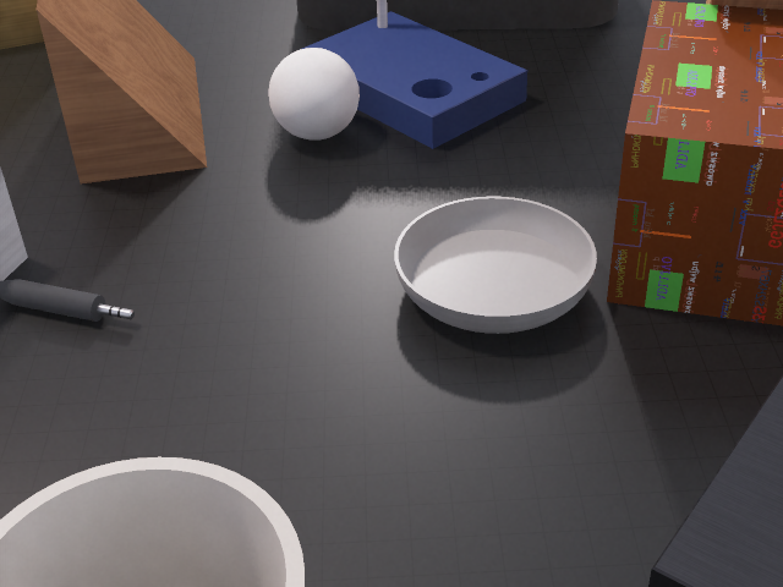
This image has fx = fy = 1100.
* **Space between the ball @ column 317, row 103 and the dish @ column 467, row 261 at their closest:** 0.078 meters
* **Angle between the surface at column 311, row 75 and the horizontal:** 38 deg
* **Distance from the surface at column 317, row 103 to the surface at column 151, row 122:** 0.070 meters
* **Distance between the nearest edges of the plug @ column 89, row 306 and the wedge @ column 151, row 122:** 0.076 meters
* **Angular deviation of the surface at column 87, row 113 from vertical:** 0 deg
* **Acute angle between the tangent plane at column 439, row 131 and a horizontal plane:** 90 deg
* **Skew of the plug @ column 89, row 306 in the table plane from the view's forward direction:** 70 deg
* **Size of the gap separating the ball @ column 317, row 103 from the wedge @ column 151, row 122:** 0.035 meters
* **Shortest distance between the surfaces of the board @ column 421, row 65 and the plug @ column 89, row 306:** 0.158 meters
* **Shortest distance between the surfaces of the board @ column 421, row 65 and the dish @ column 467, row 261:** 0.064 meters
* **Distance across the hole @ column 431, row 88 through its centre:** 0.018 meters
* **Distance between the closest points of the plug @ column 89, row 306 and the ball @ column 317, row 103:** 0.122 meters
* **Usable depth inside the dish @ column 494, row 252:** 0.011 meters
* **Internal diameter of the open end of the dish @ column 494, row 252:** 0.070 meters
